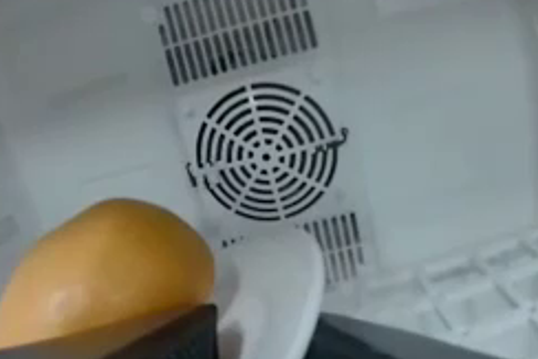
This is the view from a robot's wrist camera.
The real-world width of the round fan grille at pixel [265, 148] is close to 3.2 in.
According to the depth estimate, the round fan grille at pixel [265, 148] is 7.3 in from the camera.
